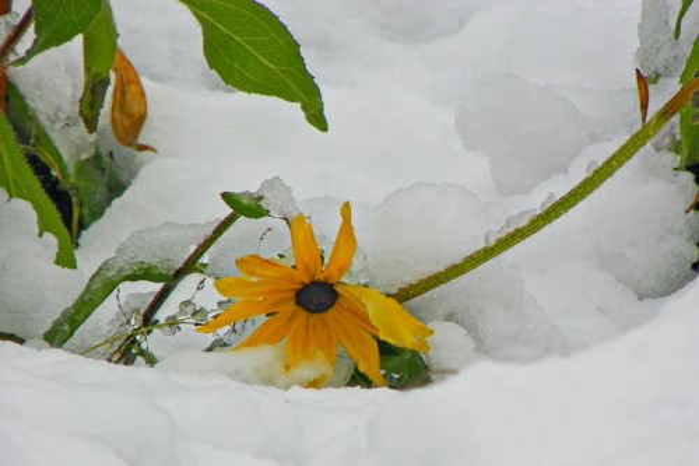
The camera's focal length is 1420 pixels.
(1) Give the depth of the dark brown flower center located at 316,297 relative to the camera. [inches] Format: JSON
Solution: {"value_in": 19.4}
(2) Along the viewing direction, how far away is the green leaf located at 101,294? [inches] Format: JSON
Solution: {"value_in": 20.1}
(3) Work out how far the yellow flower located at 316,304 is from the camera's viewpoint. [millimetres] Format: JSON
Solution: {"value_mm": 495}
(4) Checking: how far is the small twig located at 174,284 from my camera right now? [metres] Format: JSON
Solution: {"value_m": 0.519}
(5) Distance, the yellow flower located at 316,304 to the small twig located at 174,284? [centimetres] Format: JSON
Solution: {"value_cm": 5.8}
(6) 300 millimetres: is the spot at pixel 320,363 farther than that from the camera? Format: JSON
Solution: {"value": true}
